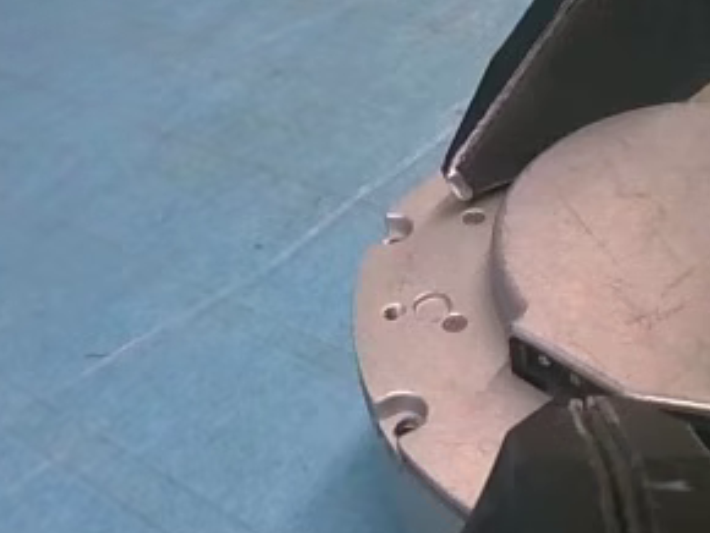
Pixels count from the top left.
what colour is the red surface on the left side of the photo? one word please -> blue
Depth ordering question: the spot at column 72, row 223 in front of the spot at column 417, row 328 relative to the camera? -> no
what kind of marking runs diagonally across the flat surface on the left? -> there's a thin, pale line like a scratch or crease running across it.
For this image, determine the depth of the spot at column 265, row 345. Use centimeters. -> 18.2 cm
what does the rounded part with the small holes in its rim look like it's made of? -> it looks like it's made of metal with a dull finish.
